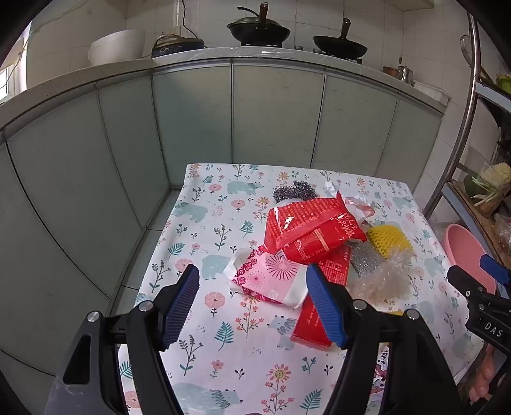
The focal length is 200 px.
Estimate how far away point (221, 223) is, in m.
0.291
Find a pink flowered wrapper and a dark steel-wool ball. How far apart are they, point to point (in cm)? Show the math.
Pink flowered wrapper: pixel (271, 275), depth ≈ 18.6 cm
Dark steel-wool ball: pixel (297, 192), depth ≈ 29.6 cm
Gap across the image ≈ 10.7 cm
Depth gap = 29.6 - 18.6 = 11.0 cm
Distance = sqrt(gap across the image^2 + depth gap^2) = sqrt(10.7^2 + 11.0^2) = 15.3 cm
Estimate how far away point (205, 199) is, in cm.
33.0
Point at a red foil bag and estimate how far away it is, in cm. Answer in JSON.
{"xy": [310, 228], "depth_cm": 20.9}
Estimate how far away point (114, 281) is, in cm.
58.6
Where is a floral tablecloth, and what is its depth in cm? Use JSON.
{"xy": [204, 230], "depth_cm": 28.0}
